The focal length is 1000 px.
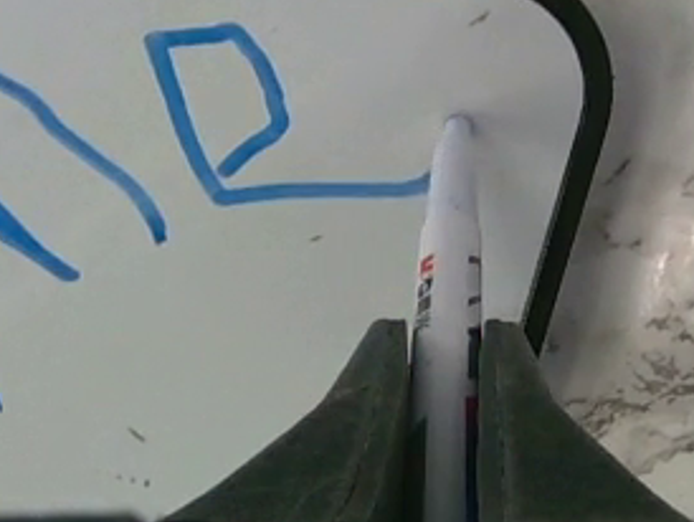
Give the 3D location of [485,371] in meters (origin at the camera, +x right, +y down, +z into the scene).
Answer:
(0.017, 0.013, 0.118)

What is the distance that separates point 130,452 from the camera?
0.205 meters

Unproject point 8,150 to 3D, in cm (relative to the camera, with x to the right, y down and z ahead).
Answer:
(-5.8, -1.9, 18.1)

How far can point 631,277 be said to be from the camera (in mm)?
204

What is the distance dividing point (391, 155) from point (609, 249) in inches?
2.24

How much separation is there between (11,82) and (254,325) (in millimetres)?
60

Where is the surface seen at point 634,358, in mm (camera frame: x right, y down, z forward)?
(61, 21, 206)

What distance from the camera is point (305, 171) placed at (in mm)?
182

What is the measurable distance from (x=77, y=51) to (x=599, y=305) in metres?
0.115

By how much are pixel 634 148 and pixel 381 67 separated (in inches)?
2.37

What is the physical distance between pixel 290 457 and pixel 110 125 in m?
0.100

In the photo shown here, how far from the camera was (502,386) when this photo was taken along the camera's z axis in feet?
0.365

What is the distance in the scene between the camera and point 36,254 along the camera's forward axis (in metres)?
0.188

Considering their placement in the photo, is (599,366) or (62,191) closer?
(62,191)

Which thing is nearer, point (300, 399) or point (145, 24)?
point (145, 24)

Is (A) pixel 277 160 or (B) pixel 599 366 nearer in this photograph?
(A) pixel 277 160

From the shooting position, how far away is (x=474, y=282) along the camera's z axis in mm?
150

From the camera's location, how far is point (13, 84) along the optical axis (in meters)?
0.176

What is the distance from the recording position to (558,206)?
0.604 ft

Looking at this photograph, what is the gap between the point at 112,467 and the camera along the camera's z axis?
0.678 ft

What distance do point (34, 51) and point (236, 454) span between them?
0.085 meters
